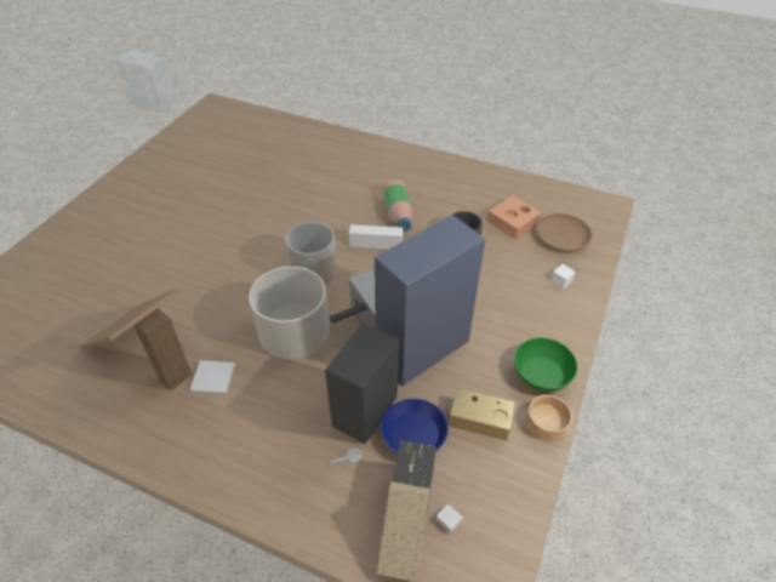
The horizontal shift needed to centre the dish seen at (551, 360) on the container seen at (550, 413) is 99 mm.
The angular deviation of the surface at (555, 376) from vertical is 89°.
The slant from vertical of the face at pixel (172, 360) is 0°.
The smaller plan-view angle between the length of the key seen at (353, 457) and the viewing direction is 62°.
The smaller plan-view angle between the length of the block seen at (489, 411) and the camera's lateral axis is 16°.
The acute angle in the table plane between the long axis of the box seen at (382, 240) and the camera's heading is 85°.
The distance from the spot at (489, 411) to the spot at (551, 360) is 184 mm.
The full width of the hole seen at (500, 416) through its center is 27 mm.
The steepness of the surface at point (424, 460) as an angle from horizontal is 0°.
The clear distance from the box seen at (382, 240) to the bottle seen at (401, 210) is 17 mm.
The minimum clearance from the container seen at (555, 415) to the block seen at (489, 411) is 24 mm.
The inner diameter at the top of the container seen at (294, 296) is 127 mm.
